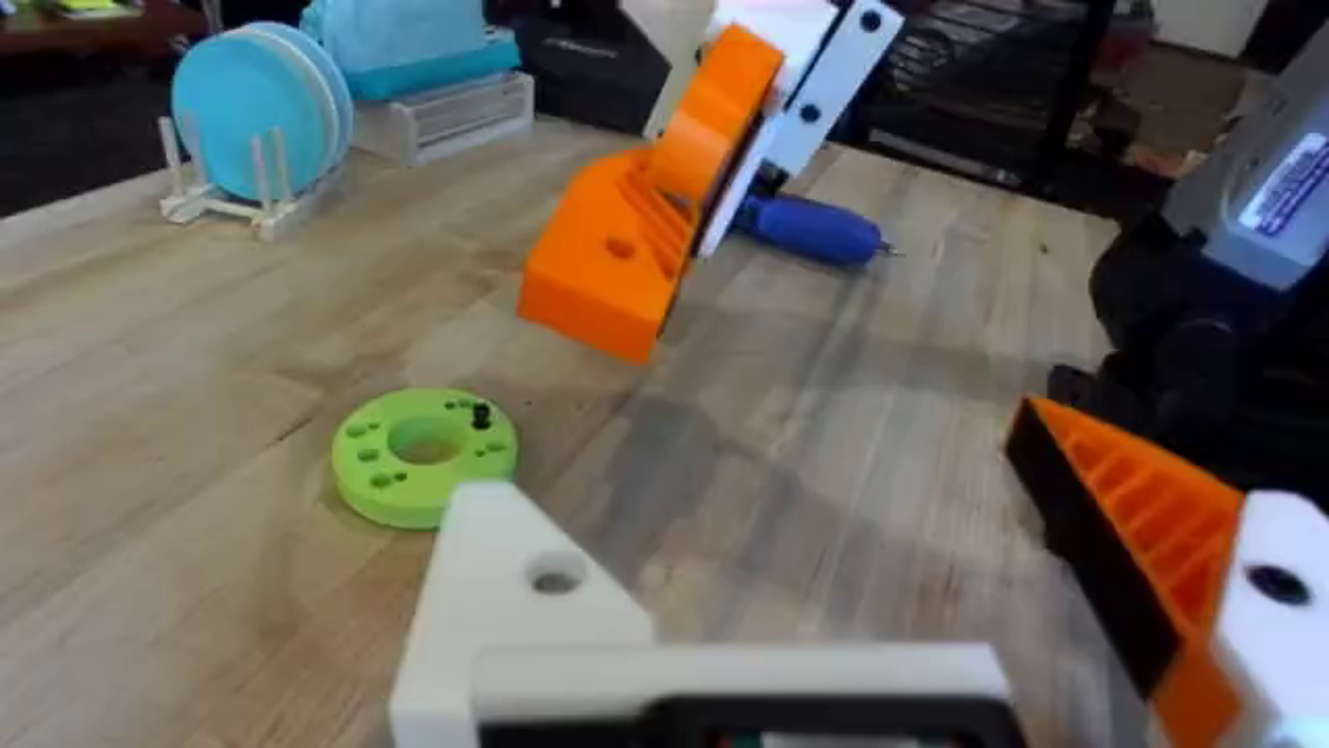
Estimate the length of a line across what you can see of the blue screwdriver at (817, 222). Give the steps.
Real size ≈ 4.6 cm
Opposite edges: (807, 256), (824, 204)
Size in the image = √((824 − 807)² + (256 − 204)²) = 55 px
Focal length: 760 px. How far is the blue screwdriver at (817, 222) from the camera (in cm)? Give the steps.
Distance = focal length × real size / size in the image = 760 × 4.6 / 55 = 63.6 cm
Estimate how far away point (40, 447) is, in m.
0.372
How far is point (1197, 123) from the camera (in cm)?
153.2
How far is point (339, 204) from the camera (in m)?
0.621
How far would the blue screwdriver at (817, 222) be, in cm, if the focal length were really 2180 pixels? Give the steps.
Distance = focal length × real size / size in the image = 2180 × 4.6 / 55 = 182.3 cm
